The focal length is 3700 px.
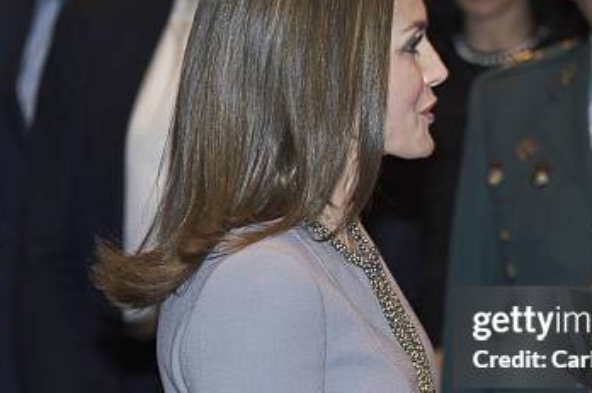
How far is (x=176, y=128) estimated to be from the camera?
14.1 feet

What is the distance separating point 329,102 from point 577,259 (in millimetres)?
2358

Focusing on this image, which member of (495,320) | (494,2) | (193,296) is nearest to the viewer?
(193,296)

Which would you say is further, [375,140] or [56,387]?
[56,387]

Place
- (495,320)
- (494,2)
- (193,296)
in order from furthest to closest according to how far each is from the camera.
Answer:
(494,2), (495,320), (193,296)

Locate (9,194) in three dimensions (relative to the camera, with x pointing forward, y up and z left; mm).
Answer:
(9146, 4, 707)

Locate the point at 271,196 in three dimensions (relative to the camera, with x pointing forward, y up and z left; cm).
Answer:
(418, 0, 3)

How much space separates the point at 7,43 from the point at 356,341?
539cm

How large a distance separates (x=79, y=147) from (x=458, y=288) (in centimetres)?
86

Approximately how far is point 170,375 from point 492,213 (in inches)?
102

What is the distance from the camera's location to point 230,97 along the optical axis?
416 cm

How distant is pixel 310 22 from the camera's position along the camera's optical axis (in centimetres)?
412

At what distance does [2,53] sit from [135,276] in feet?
17.3

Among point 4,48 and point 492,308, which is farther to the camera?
point 4,48

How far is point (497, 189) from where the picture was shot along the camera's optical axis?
6749mm

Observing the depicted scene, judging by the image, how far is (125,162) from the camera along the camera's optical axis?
702 centimetres

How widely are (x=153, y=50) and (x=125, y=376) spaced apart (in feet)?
2.09

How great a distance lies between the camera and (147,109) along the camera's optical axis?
7058mm

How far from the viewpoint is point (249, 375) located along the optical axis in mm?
3910

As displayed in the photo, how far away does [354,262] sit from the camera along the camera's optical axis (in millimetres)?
4515

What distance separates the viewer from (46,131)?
7.20m

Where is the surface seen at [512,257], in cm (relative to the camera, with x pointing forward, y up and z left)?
(661, -11, -39)

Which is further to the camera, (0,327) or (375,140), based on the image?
(0,327)
